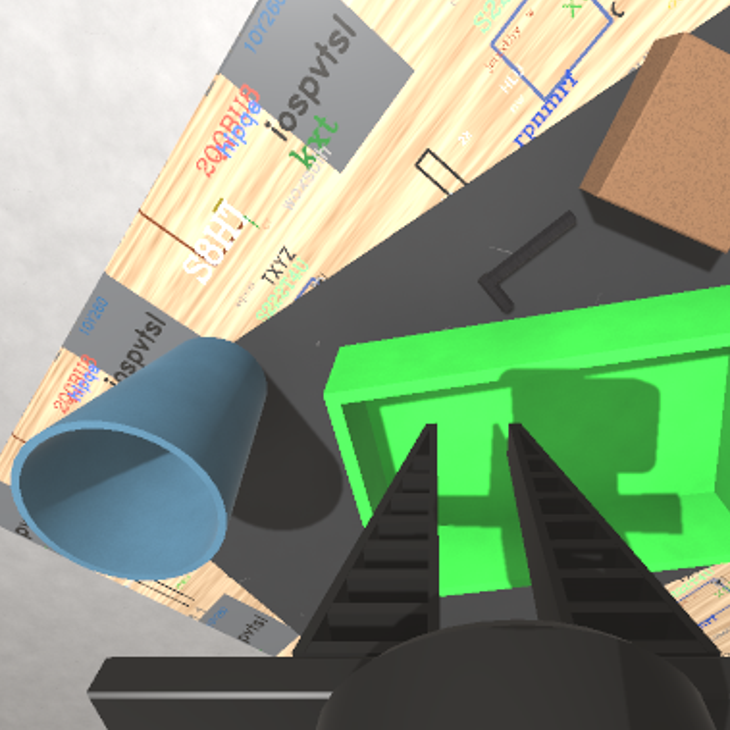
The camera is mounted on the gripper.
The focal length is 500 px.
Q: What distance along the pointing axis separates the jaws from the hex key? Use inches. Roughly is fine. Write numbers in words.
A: Four inches
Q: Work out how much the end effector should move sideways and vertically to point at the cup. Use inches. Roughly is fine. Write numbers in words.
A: Left: six inches, then down: three inches
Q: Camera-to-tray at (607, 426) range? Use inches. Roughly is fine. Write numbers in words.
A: Eleven inches
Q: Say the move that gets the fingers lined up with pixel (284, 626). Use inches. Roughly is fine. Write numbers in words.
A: Left: four inches, then down: ten inches
